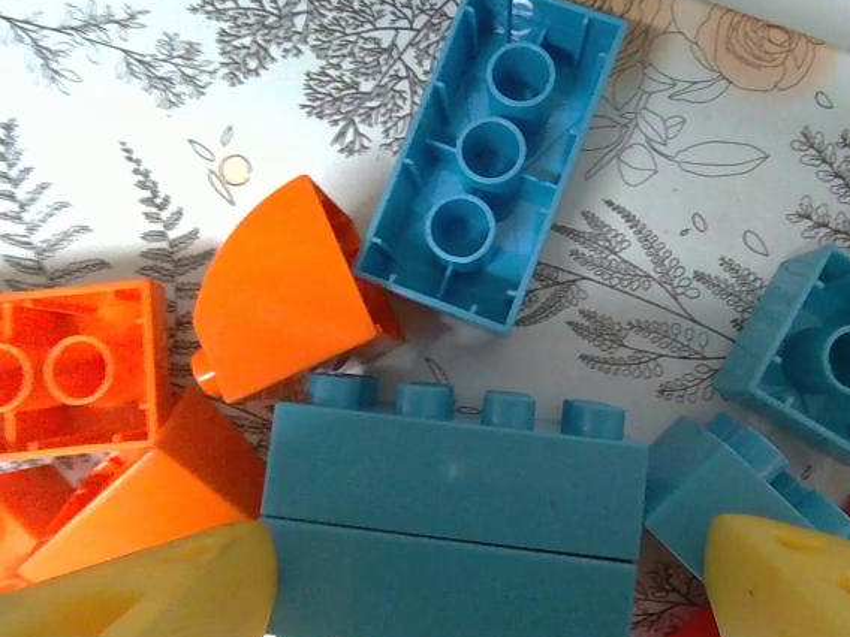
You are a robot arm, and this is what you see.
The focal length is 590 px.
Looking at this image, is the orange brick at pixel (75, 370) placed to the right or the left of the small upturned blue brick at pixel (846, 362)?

Left

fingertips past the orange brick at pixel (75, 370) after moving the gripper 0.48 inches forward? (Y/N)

N

